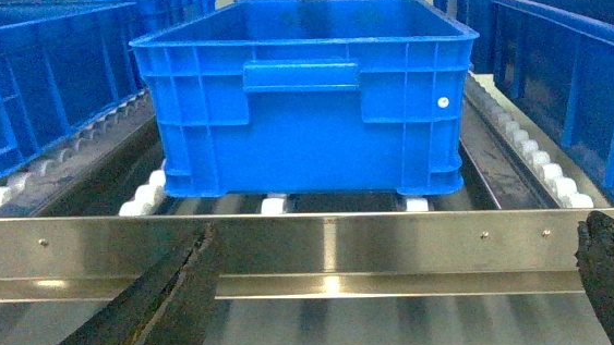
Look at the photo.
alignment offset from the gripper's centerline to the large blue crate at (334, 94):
1.2 inches to the left and 3.7 inches down
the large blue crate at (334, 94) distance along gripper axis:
11.7 inches
